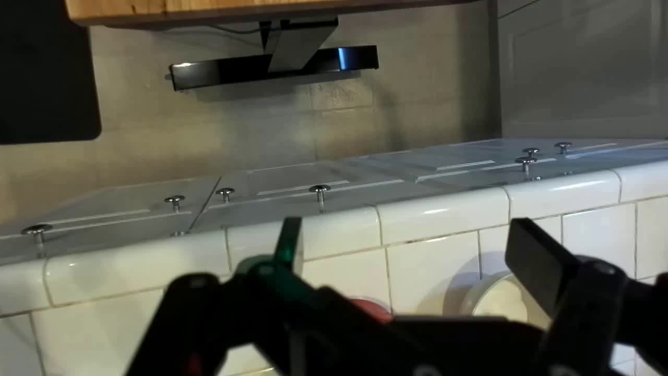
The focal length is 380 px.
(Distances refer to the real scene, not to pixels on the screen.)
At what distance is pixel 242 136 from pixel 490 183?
983 mm

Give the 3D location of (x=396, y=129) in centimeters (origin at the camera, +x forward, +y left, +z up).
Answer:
(141.3, -22.5, 22.0)

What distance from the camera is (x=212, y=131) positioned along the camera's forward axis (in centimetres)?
127.9

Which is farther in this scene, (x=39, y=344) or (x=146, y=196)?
(x=146, y=196)

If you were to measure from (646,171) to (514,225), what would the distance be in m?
0.459

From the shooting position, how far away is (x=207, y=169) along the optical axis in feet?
4.223

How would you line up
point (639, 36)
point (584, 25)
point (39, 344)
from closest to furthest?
point (39, 344) < point (639, 36) < point (584, 25)

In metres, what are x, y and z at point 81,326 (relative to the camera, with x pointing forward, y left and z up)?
(0.362, 0.240, -0.130)

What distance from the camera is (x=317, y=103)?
1343 millimetres

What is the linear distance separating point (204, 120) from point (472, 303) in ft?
3.605

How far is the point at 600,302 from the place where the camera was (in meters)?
0.093

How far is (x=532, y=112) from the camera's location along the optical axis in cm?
114.3

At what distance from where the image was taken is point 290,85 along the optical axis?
1318mm

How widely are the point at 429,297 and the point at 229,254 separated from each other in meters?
0.225

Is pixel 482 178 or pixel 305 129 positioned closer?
pixel 482 178

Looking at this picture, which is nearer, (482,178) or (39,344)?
(39,344)

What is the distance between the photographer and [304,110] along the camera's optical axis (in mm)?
1337

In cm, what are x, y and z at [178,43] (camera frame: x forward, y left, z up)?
(123.2, 50.3, 46.8)

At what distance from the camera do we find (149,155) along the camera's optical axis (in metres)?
1.246

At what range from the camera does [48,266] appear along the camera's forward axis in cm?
35.3

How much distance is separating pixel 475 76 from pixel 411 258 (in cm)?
123.1

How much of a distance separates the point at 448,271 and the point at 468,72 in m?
1.206

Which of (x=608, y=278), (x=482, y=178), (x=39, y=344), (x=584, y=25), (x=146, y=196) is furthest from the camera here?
(x=584, y=25)
